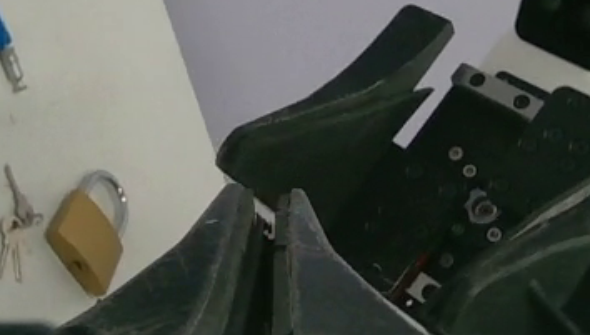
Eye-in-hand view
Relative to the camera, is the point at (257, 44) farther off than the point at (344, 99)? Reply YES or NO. YES
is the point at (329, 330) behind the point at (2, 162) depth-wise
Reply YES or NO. NO
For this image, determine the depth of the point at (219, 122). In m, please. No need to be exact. 0.89 meters
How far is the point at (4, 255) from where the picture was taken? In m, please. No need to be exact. 0.47 meters
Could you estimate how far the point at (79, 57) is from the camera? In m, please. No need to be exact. 0.62 meters
